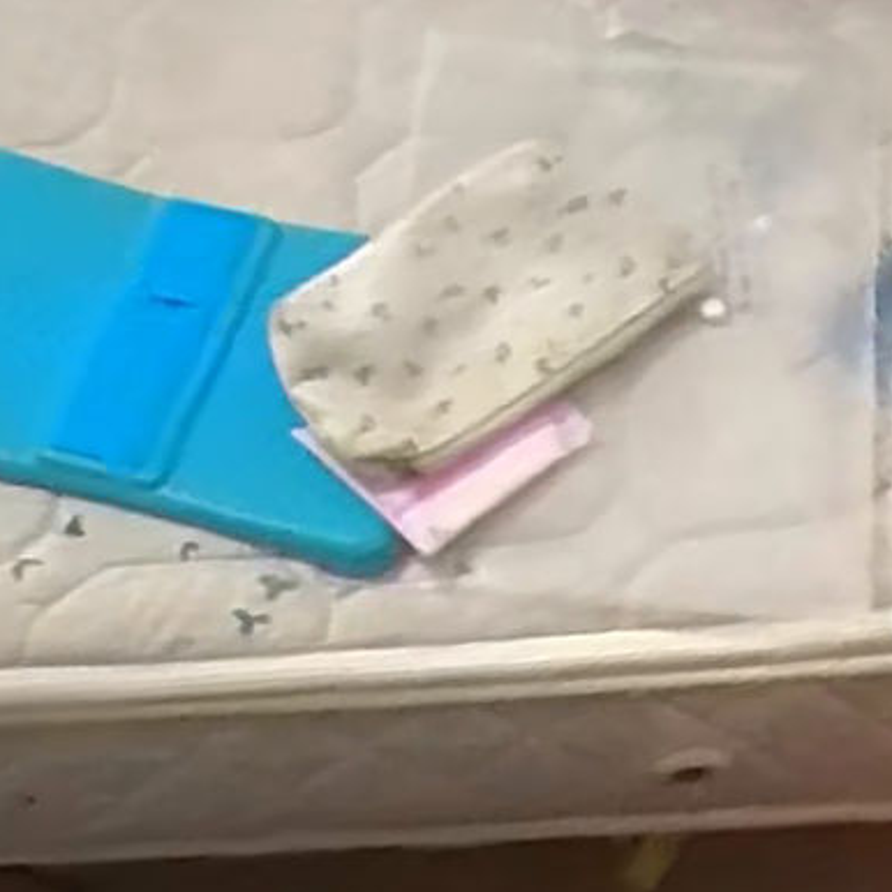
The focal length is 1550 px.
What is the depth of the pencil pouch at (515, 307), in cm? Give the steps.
Endpoints: (308, 428), (637, 196)
Real span ~ 18.1 cm
Span in the image = sqrt((637 - 308)**2 + (428 - 196)**2) = 403 px
Depth = focal length * real span / span in the image = 1550 * 18.1 / 403 = 69.6 cm
